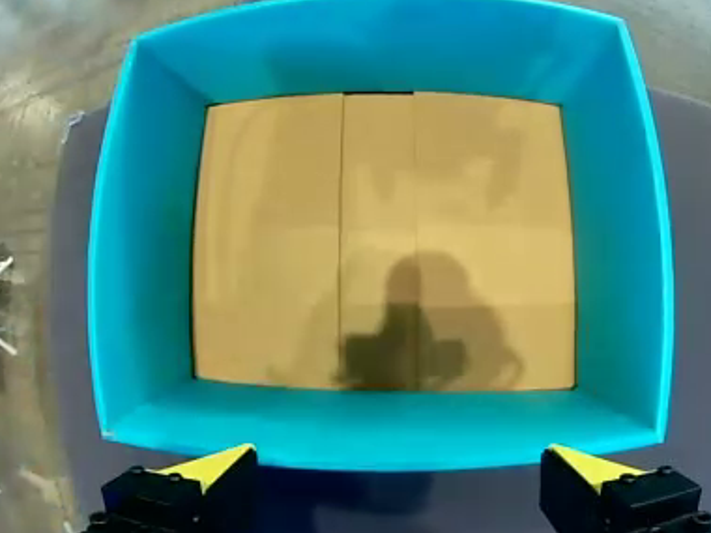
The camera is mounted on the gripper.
[request] closer to camera: the spot at x=219, y=2 or the spot at x=551, y=232?
A: the spot at x=219, y=2
B: the spot at x=551, y=232
[reply] B
[request] What is the depth value of the spot at x=141, y=361?
A: 26.9 cm
B: 89.9 cm
C: 49.2 cm
D: 164.4 cm
[reply] A
[request] What distance separates the spot at x=324, y=438 from the camera?
A: 5.5 cm
B: 14.2 cm
C: 8.9 cm
D: 22.7 cm
[reply] D
[request] Could you estimate how far the spot at x=436, y=244 is from the camera?
A: 53.9 cm
B: 13.0 cm
C: 33.5 cm
D: 20.9 cm
[reply] C
[request] Which of the spot at x=90, y=403 or the spot at x=133, y=253 is the shorter distance from the camera?
A: the spot at x=133, y=253
B: the spot at x=90, y=403
[reply] A
